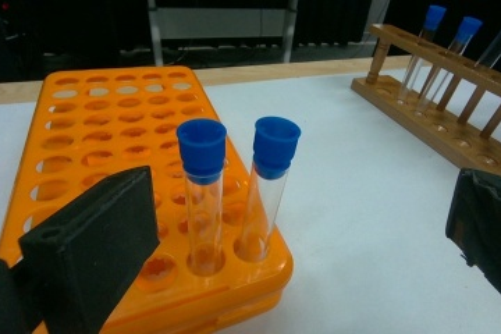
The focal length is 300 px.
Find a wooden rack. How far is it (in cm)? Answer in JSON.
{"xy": [466, 144], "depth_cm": 31.9}
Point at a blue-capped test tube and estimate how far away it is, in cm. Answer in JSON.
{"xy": [277, 134], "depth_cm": 11.0}
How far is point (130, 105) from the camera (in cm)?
23.8
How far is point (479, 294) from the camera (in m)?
0.198
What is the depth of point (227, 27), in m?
1.652
